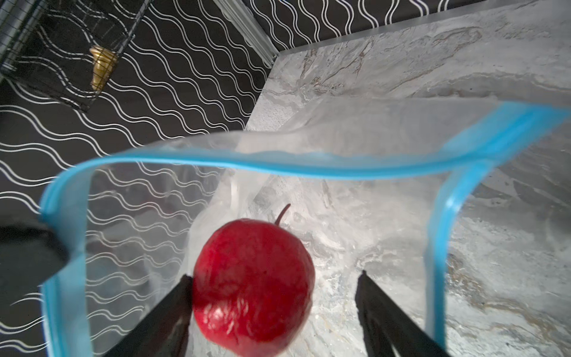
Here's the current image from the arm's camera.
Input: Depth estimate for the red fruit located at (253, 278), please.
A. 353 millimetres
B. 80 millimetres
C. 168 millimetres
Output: B
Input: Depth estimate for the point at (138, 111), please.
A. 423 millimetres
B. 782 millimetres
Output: A
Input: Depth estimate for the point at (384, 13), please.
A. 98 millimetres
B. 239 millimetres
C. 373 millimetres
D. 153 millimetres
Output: C
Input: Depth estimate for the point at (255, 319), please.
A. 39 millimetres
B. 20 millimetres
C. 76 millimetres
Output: C
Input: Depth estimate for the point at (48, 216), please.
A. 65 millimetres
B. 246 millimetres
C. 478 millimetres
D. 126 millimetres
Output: A
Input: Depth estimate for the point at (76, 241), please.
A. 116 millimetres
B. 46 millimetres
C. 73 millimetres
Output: C
